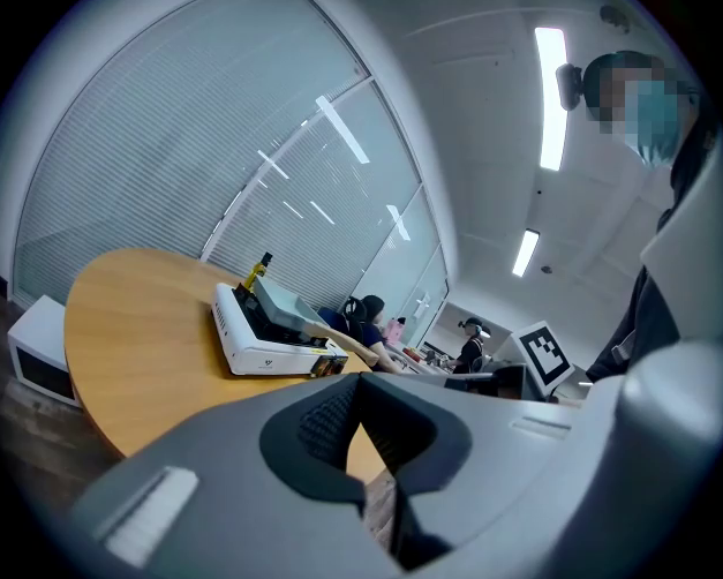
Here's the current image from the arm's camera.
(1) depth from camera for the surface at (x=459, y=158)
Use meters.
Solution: 1.883 meters.
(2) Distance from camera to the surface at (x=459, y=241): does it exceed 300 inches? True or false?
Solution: False.
